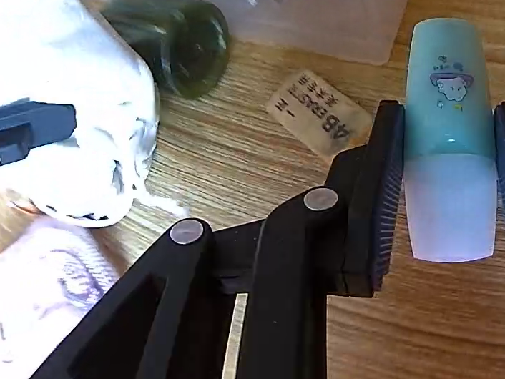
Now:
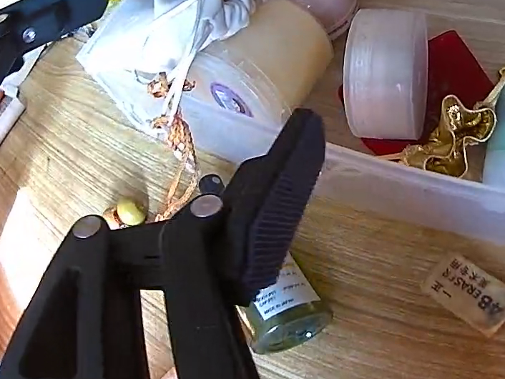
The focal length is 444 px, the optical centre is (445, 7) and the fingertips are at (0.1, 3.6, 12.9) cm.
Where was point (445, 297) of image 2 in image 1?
[288, 117]
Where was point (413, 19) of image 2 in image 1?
out of view
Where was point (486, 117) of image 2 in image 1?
out of view
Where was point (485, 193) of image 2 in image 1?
out of view
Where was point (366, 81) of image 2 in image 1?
out of view
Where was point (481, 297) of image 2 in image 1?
[327, 117]
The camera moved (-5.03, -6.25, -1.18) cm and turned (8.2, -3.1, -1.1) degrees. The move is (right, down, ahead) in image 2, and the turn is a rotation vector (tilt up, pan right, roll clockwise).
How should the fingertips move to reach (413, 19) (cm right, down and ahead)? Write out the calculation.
Same point in image 1: out of view, so can't triangulate
Depth by eye ≈ 20.1 cm
Right of the camera = (x - centre x) * depth / focal length = (413 - 445) * 20.1 / 444 = -1.4 cm
Down from the camera = (y - centre y) * depth / focal length = (19 - 7) * 20.1 / 444 = 0.5 cm
From the fingertips = (right, down, depth) - fingertips = (-1.4, 0.5, 20.1) - (0.1, 3.6, 12.9) = (-1.5, -3.1, 7.2) cm
Between the fingers? no
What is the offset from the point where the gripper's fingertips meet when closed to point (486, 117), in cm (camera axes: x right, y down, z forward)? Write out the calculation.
Same point in image 1: out of view, so can't triangulate
Depth by eye ≈ 19.3 cm
Right of the camera ≈ 1.9 cm
Down from the camera ≈ 4.9 cm
From the fingertips = (right, down, depth) - fingertips = (1.9, 4.9, 19.3) - (0.1, 3.6, 12.9) = (1.8, 1.3, 6.4) cm
Between the fingers? no
